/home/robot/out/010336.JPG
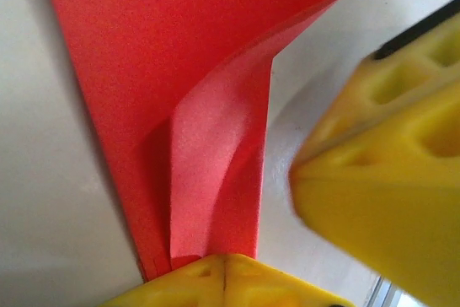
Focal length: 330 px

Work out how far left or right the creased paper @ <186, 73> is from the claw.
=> 9 mm to the left
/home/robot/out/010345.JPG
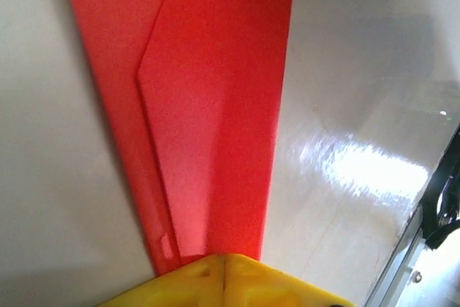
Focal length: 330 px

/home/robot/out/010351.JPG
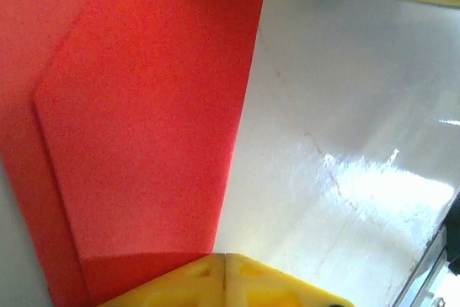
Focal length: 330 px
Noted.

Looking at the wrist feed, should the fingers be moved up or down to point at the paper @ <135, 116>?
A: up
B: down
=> A: up
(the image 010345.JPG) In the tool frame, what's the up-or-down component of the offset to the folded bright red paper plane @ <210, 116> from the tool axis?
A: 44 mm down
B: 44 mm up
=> B: 44 mm up
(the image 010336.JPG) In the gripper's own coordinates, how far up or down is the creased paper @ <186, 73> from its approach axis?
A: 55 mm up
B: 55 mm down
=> A: 55 mm up
